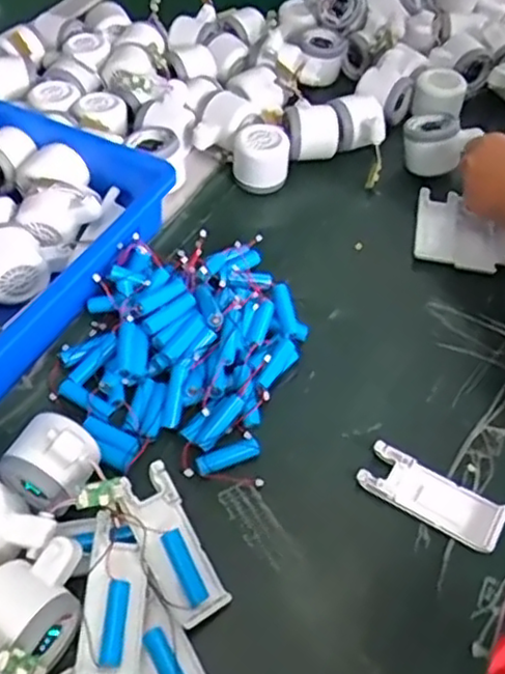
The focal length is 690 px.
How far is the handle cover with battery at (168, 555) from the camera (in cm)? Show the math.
Endpoints: (123, 477), (199, 624)
Physical size ≈ 11.1 cm
Apparent size = √((199 − 123)² + (624 − 477)²) = 165 px
Distance from the camera = focal length × physical size ÷ apparent size = 690 × 11.1 ÷ 165 = 46.4 cm
